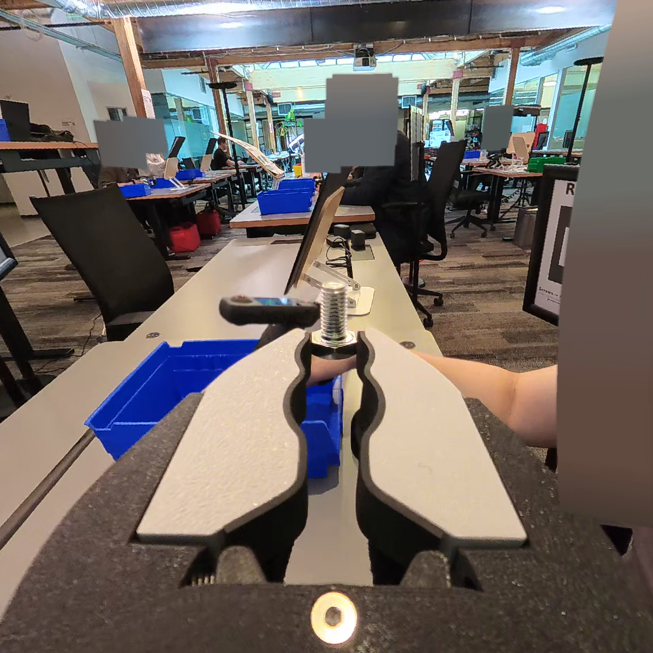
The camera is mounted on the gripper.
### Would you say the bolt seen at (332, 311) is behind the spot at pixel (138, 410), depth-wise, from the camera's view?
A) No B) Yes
A) No

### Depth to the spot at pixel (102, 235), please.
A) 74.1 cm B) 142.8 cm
B) 142.8 cm

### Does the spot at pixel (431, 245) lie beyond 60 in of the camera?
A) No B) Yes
B) Yes

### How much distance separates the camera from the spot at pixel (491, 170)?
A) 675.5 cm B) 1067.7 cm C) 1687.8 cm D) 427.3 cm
D) 427.3 cm

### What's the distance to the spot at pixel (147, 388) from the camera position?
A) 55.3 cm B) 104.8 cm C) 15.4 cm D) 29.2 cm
A) 55.3 cm

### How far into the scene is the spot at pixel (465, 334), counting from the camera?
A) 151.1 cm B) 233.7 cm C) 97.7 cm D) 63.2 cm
B) 233.7 cm

